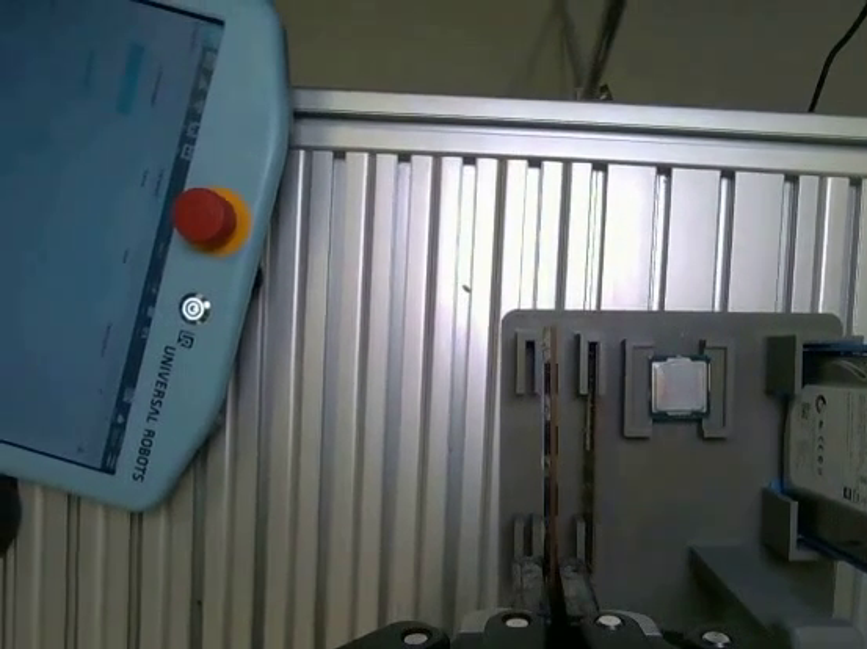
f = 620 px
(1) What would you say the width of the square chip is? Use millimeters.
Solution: About 33 mm.
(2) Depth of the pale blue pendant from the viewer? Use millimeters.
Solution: About 341 mm.
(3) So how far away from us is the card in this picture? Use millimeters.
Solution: About 372 mm.
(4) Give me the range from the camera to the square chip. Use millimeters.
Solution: About 361 mm.
